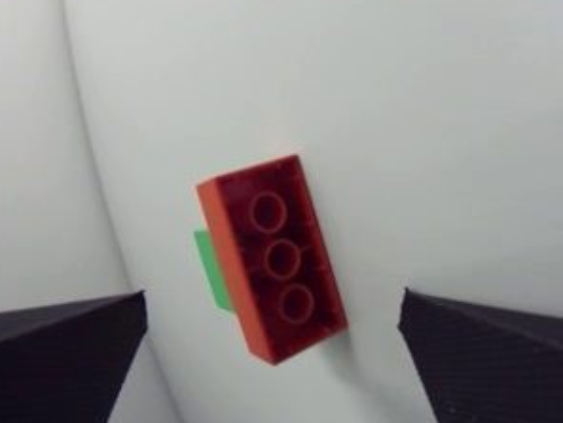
### Depth-wise, point (x=194, y=327) or point (x=285, y=380): which comes first? Reply in plain English.
Point (x=285, y=380) is closer to the camera.

### Please report the distance between the lens and the red duplo brick at (x=275, y=258). Report lengths in mm. Reply in plain English.
Close to 141 mm.

### Estimate how far from the lens point (x=482, y=399) is. Report lengths in mm. Reply in plain English.
Depth: 71 mm.

### Measure how far point (x=395, y=110) and the red duplo brick at (x=275, y=258) are from each other. Report lengths in mm. Reply in plain English.
Estimated: 63 mm.

### Tell me which of point (x=351, y=74) and point (x=501, y=207) is more distant from the lens. Reply in plain English.
It's point (x=351, y=74).

